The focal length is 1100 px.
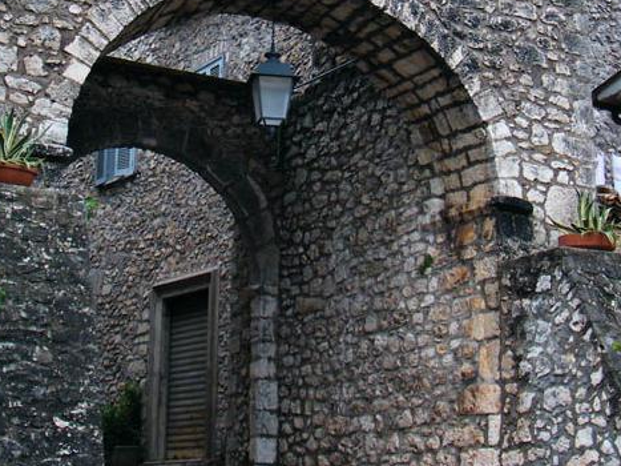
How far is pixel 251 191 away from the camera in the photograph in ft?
35.7

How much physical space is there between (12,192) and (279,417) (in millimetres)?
4771

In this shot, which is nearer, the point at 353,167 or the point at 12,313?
the point at 12,313

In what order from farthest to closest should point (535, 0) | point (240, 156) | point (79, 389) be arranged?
point (240, 156)
point (535, 0)
point (79, 389)

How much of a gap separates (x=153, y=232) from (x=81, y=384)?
28.8ft

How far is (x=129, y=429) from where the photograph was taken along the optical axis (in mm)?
13664

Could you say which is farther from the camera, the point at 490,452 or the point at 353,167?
the point at 353,167

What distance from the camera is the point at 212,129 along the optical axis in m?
10.8

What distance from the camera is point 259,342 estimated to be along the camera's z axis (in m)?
10.6

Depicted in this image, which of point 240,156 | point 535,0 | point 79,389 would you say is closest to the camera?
point 79,389

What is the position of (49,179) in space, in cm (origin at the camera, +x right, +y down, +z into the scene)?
(-182, -38, 762)

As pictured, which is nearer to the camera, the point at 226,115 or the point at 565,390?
the point at 565,390

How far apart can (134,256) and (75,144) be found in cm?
454

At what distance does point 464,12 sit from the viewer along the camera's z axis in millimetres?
8802

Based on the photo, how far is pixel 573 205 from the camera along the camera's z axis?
8867 millimetres

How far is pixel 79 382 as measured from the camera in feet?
17.9

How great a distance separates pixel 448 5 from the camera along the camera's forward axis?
8.74 meters

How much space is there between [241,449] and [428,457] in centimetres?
268

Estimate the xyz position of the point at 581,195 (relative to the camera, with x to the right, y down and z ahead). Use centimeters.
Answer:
(215, -30, 893)

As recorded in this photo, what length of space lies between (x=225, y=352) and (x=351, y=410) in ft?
11.3

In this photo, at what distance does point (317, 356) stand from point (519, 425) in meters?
2.62

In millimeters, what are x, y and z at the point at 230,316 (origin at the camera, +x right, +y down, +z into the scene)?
(-871, 906, 11978)

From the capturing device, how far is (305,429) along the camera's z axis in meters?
9.99
